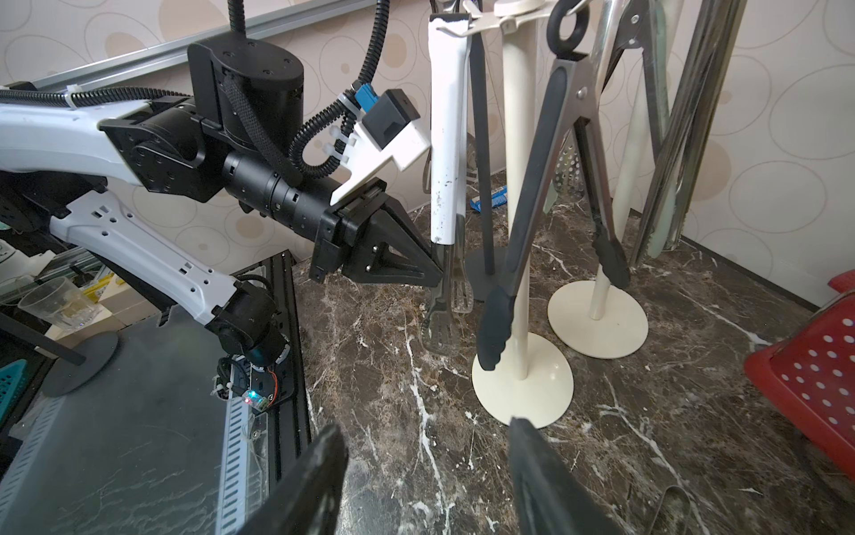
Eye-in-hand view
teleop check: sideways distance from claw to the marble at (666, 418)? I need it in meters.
Right 0.292 m
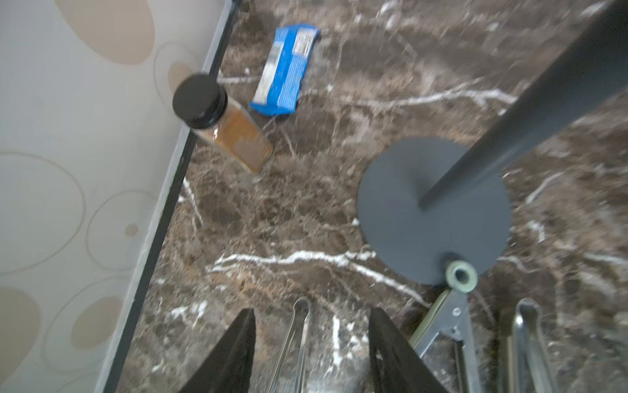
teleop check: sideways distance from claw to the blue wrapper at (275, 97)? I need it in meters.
Left 0.044 m
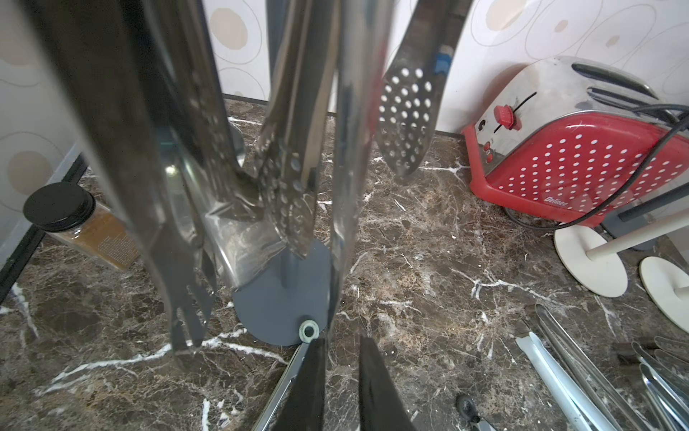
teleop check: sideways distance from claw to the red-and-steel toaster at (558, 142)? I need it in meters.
Right 0.309 m
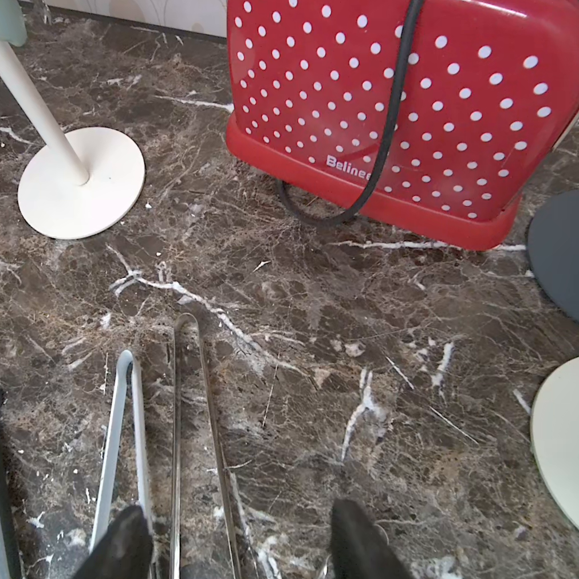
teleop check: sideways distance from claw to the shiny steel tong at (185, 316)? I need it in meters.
Left 0.051 m
